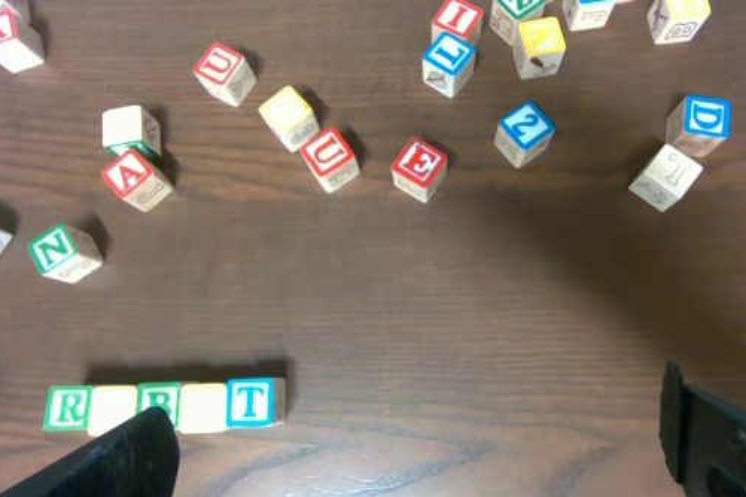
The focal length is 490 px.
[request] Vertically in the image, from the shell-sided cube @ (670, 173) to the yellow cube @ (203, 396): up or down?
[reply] down
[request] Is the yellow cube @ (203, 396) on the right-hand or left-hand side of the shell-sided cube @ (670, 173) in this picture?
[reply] left
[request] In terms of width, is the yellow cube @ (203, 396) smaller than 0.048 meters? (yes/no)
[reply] yes
